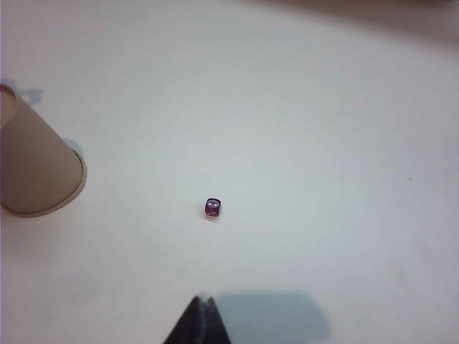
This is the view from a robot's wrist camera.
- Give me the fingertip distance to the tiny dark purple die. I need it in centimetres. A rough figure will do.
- The gap is 18 centimeters.
